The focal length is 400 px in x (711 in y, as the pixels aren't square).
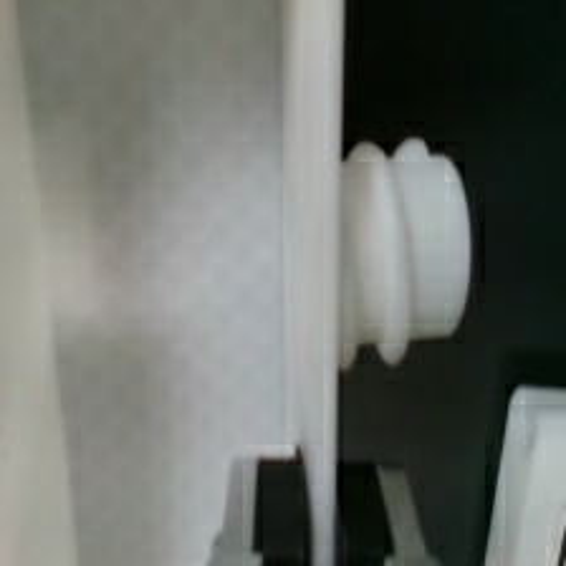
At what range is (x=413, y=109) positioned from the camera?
0.105 metres

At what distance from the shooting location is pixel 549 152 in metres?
0.113

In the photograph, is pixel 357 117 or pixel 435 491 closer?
pixel 357 117

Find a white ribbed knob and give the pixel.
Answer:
[418, 248]

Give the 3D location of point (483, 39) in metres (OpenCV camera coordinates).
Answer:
(0.052, -0.035, 0.105)

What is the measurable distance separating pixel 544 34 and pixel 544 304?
44mm

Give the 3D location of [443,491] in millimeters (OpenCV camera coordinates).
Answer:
(49, 38, 126)

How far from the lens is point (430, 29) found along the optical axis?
103mm

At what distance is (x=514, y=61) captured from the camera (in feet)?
0.351

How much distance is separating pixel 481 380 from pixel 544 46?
5.5 centimetres

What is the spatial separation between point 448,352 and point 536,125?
1.68 inches

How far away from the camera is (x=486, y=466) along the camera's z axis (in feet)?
0.417

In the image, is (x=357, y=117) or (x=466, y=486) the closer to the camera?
(x=357, y=117)

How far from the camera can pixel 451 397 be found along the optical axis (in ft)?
0.398

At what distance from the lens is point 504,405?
0.408 ft

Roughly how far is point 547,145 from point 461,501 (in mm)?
65

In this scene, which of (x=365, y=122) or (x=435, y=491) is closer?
(x=365, y=122)

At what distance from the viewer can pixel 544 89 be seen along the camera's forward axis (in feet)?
0.359
